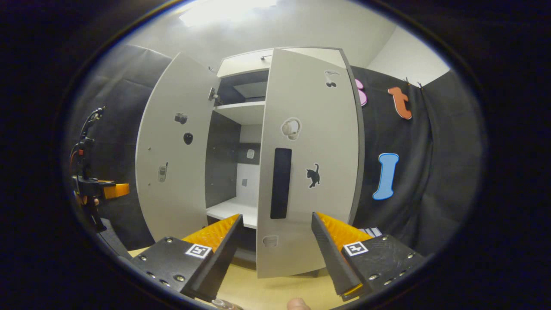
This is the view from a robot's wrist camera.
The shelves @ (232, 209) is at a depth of 50.4 cm.
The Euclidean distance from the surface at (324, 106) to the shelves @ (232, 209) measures 52.5 cm.
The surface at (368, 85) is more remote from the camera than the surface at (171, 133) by 31.5 cm.
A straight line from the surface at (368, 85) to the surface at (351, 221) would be 84.5 cm long.
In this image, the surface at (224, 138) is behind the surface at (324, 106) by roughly 24.7 cm.
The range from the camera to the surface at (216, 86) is 42.3 cm.
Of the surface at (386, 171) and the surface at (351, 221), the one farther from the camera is the surface at (386, 171).
